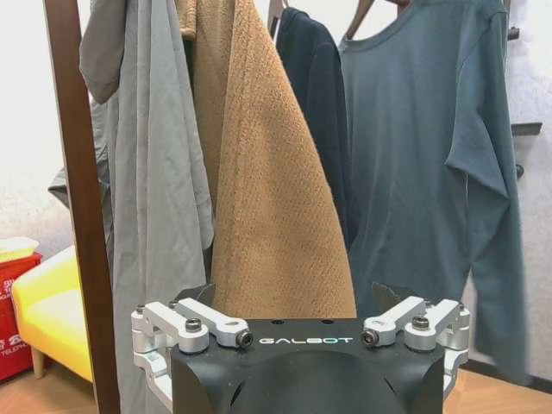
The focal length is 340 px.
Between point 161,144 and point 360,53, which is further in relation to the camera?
point 360,53

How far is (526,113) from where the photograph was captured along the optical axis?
4.446 feet

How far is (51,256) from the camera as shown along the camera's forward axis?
1.950 m

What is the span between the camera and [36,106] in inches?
69.48

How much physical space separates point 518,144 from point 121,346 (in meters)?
1.586

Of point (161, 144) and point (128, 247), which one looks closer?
point (161, 144)

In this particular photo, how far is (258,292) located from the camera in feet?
1.076

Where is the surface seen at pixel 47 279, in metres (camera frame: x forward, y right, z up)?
(1.721, -1.175, -0.347)

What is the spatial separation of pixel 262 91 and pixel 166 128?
9.7 centimetres

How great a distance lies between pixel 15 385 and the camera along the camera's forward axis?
1.669 m

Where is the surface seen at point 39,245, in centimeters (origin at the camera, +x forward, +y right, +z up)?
(190.0, -134.6, -18.9)

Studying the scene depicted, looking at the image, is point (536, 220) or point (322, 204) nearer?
point (322, 204)

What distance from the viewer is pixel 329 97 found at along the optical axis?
0.428 meters

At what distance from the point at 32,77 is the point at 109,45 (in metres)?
1.841

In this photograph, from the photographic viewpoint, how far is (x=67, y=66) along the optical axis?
1.396ft

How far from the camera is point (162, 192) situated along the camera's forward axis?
0.292m

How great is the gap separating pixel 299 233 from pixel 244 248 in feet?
0.186

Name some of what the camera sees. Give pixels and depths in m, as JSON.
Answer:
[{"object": "tan coat", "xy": [266, 172], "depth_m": 0.329}]
